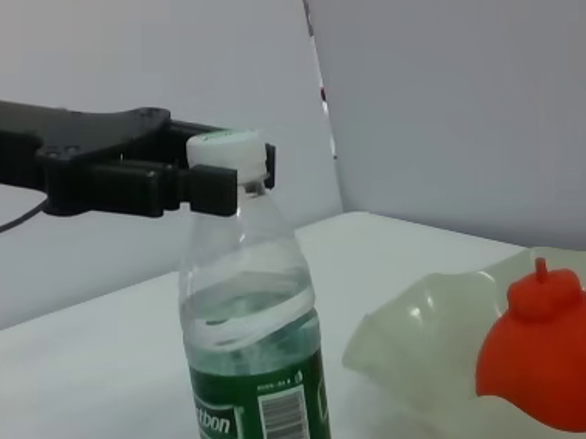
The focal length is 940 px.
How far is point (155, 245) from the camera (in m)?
0.94
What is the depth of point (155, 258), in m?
0.94
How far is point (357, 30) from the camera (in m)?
0.90
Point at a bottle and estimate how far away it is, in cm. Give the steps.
Pixel: (247, 292)
Edges: (185, 349), (318, 329)
Apparent size = √((318 - 185)² + (349 - 329)²) = 134 px
True size ≈ 5.9 cm
Depth = focal length × true size / apparent size = 940 × 5.9 / 134 = 41.4 cm
